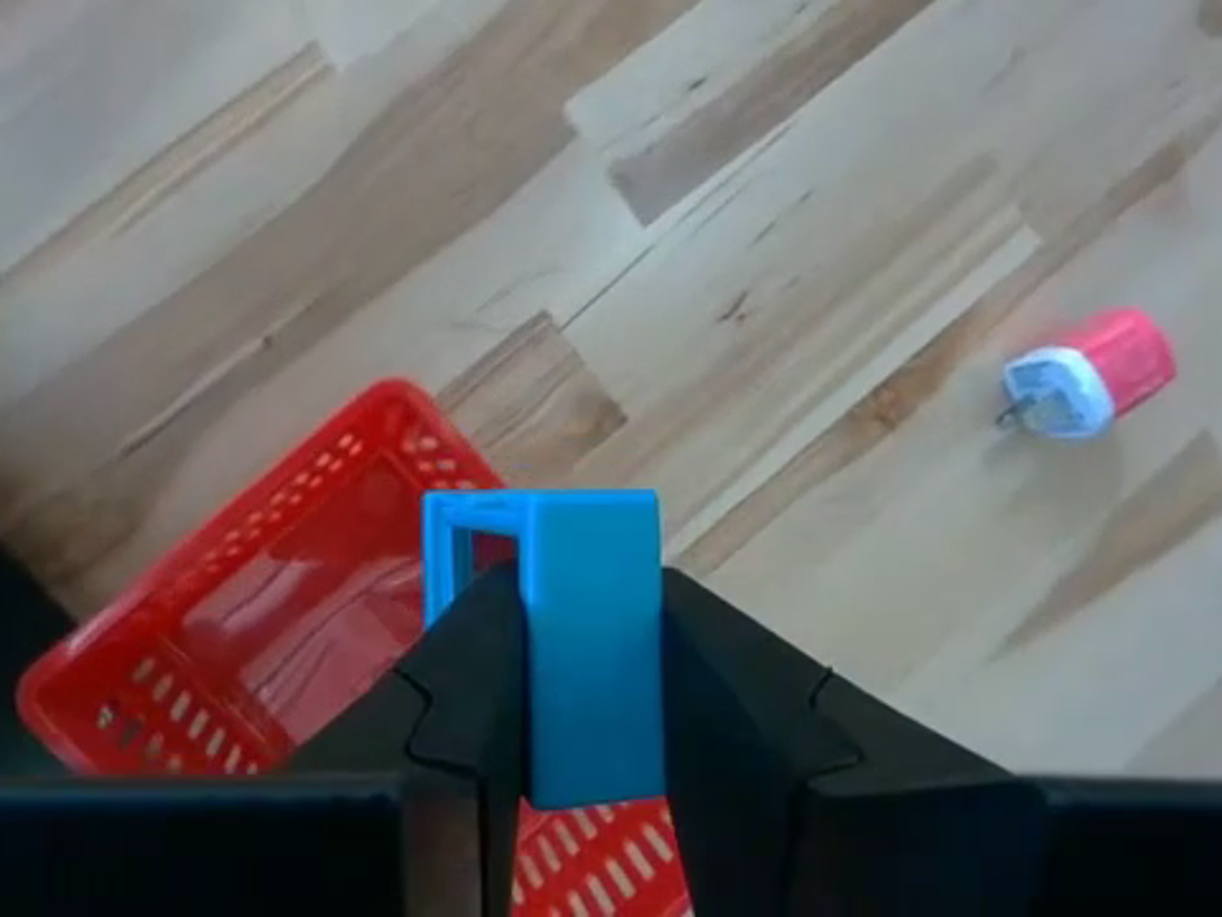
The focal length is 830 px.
the pink charger real width: 32 mm
the pink charger range from camera: 253 mm
the pink charger at (1083,380) / the small blue block at (584,533) distance: 240 mm
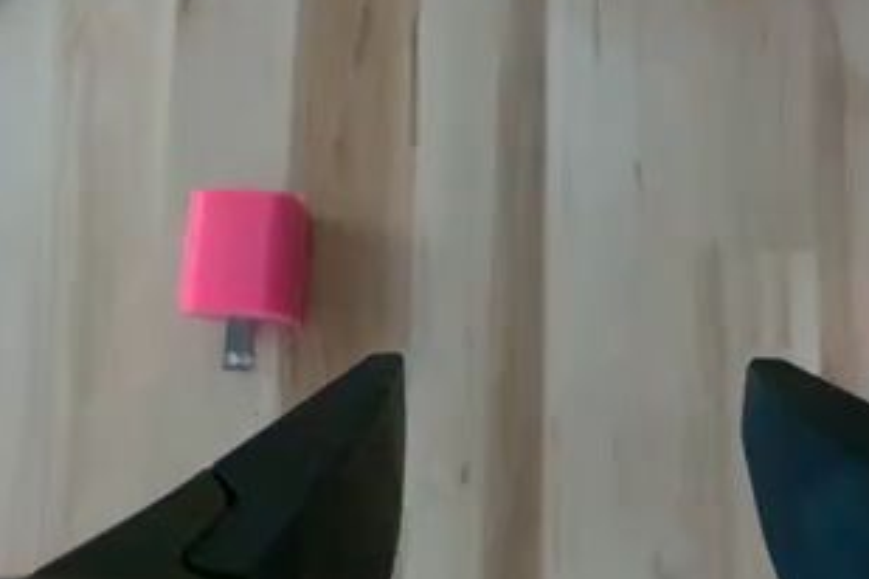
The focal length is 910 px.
the pink block at (243,279) real width: 37 mm
the pink block at (243,279) range from camera: 272 mm
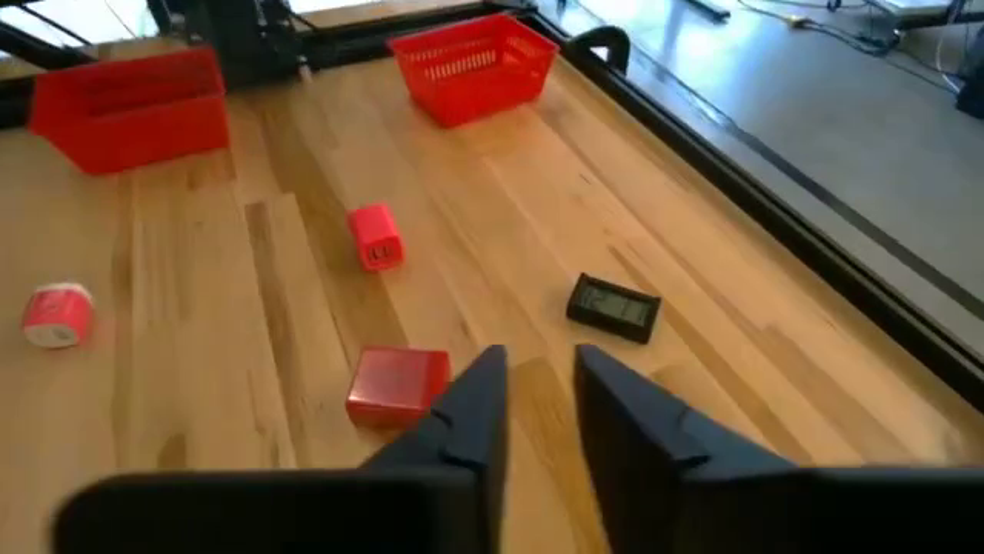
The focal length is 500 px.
the red charger at (371,220) real width: 31 mm
the red charger at (371,220) range from camera: 386 mm
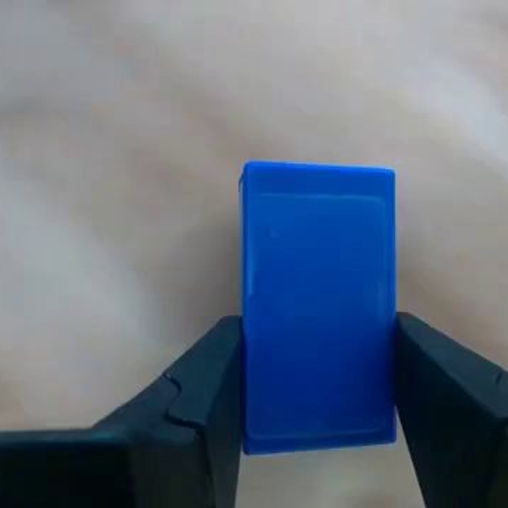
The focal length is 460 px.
the blue block real width: 32 mm
the blue block range from camera: 99 mm
